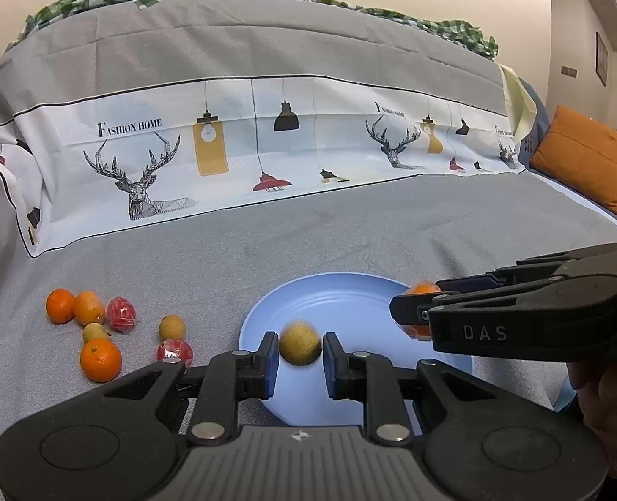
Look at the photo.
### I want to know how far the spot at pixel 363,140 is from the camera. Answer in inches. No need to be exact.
About 29 inches from the camera.

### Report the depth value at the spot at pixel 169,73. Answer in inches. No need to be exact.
Around 20 inches.

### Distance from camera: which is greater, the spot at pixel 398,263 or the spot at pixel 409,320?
It would be the spot at pixel 398,263.

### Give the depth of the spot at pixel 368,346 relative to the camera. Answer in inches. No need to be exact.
About 11 inches.

